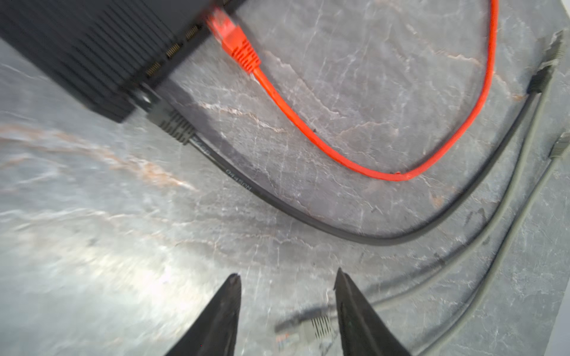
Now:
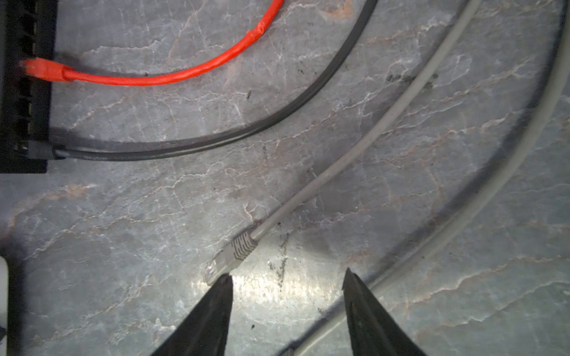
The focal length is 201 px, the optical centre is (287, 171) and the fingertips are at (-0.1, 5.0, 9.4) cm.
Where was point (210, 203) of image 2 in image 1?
[304, 274]
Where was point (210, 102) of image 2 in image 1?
[348, 195]
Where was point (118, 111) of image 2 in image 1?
[269, 138]
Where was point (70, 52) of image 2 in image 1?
[252, 33]
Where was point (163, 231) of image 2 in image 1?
[246, 278]
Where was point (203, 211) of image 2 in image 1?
[294, 278]
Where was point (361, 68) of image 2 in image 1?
[428, 240]
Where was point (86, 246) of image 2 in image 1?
[126, 250]
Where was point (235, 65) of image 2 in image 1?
[377, 183]
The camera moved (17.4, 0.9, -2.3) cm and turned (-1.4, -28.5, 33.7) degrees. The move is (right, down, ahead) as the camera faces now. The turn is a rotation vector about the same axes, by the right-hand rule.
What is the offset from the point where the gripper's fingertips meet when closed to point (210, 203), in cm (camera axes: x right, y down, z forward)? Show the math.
In image 1: (304, 274)
Lens distortion: small
Without the rotation = (304, 274) rotated by (1.4, 28.5, -33.7) degrees = (487, 228)
Parallax in x = 487 - 210 = 277 px
Pixels from centre = 487 - 287 = 200 px
Depth = (focal length * move right - pixels from centre * move ahead) / parallax = (201 * 17.4 - 200 * (-2.3)) / 277 = (3497.4 - (-460)) / 277 = 3957.4 / 277 = 14.3 cm
Right of the camera ~ -5.5 cm
Down from the camera ~ 2.1 cm
From the fingertips = (right, down, depth) - fingertips = (-5.5, 2.1, 14.3) - (-0.1, 5.0, 9.4) = (-5.4, -2.9, 4.9) cm
Is that point where the fingertips would close? no
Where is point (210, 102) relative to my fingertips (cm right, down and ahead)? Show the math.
In image 1: (348, 195)
Lens distortion: small
Without the rotation = (348, 195) rotated by (1.4, 28.5, -33.7) degrees = (487, 110)
Parallax in x = 487 - 210 = 277 px
Pixels from centre = 487 - 287 = 200 px
Depth = (focal length * move right - pixels from centre * move ahead) / parallax = (201 * 17.4 - 200 * (-2.3)) / 277 = (3497.4 - (-460)) / 277 = 3957.4 / 277 = 14.3 cm
Right of the camera ~ -5.5 cm
Down from the camera ~ -4.6 cm
From the fingertips = (right, down, depth) - fingertips = (-5.5, -4.6, 14.3) - (-0.1, 5.0, 9.4) = (-5.4, -9.6, 4.9) cm
Is that point where the fingertips would close? no
